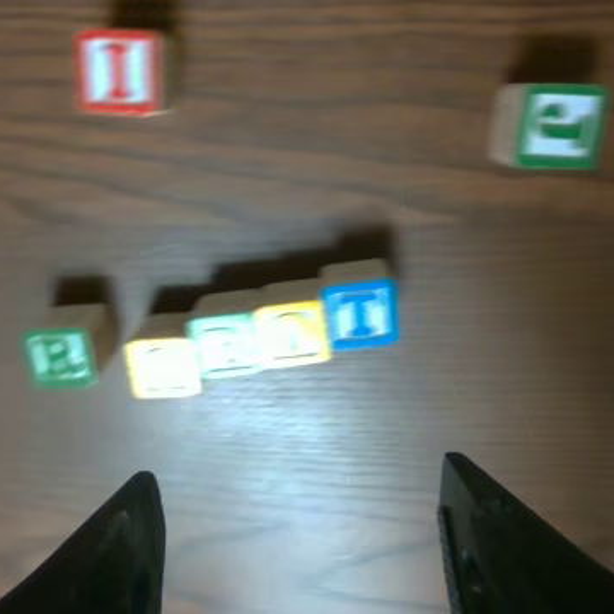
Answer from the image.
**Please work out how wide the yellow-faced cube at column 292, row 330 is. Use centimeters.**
3.0 cm

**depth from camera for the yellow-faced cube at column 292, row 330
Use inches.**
9.5 in

